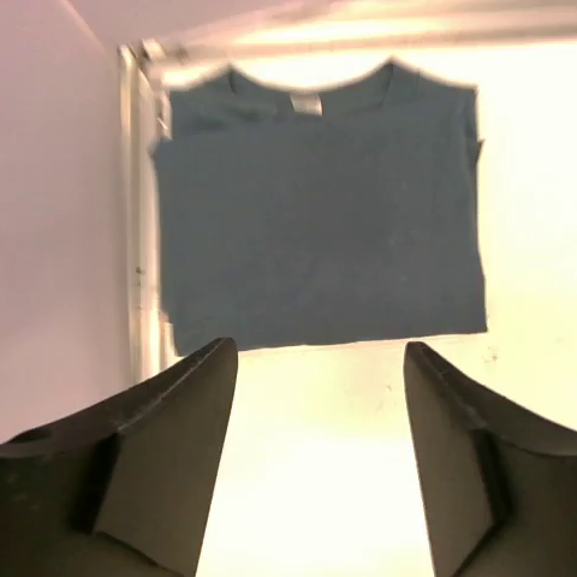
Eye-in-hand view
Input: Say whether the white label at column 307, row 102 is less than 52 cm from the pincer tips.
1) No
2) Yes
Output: 2
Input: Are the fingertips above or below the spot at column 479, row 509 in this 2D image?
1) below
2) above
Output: 2
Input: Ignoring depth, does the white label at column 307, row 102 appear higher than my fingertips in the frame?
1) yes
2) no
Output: 1
